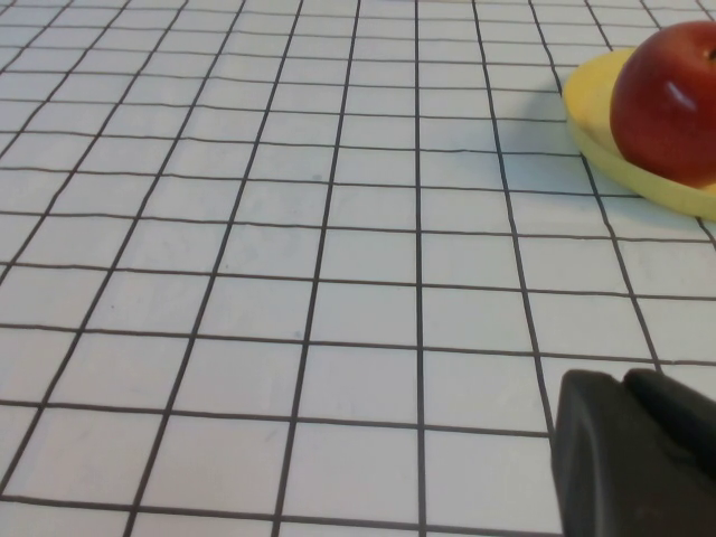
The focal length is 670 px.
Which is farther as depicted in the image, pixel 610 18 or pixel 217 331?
pixel 610 18

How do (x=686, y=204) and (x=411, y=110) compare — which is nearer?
(x=686, y=204)

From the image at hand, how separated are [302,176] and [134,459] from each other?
0.189m

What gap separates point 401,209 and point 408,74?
156mm

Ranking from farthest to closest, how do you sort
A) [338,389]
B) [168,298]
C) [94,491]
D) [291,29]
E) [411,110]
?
[291,29] → [411,110] → [168,298] → [338,389] → [94,491]

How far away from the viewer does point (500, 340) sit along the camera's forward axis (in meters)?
0.289

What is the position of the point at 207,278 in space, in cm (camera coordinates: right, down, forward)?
(-6.9, 0.0, 32.1)

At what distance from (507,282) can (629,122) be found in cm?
10.9

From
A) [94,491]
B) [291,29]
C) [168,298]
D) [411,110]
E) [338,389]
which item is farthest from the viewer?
[291,29]

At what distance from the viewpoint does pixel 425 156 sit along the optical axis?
1.294 ft

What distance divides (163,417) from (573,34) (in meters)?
0.419

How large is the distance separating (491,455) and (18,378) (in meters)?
0.191

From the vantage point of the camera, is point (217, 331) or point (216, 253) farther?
point (216, 253)

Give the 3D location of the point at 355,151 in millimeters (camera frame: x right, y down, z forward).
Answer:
(1, -75, 399)

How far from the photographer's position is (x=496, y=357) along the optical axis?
282mm

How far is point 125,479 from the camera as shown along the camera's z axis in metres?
0.244

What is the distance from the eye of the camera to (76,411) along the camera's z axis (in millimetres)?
266

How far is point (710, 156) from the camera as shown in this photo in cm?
32.4

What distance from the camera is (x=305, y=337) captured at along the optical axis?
29.1cm

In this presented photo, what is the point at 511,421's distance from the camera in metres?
0.259

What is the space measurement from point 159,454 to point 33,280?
124mm

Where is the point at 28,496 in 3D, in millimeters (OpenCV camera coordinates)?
(-114, 77, 239)

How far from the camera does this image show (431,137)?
0.410m
